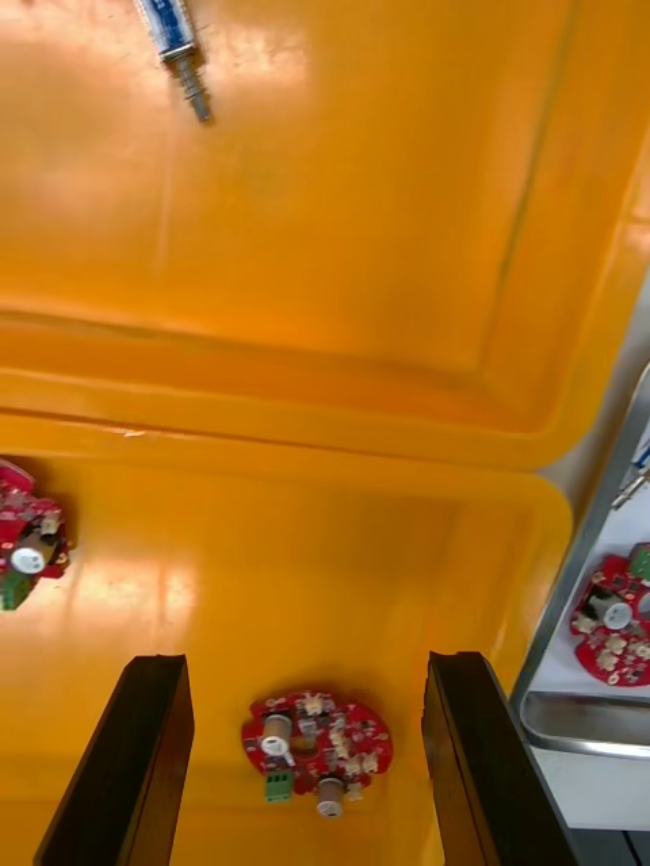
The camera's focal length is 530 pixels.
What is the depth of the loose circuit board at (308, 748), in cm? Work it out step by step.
True span: about 9.0 cm
Edges: (243, 729), (384, 771)
Span in pixels = sqrt((384 - 243)^2 + (771 - 729)^2) = 147 px
Distance from the camera = focal length * true span / span in pixels = 530 * 9.0 / 147 = 32.4 cm
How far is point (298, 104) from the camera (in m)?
0.213
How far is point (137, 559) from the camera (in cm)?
27.7
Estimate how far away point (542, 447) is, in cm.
19.9
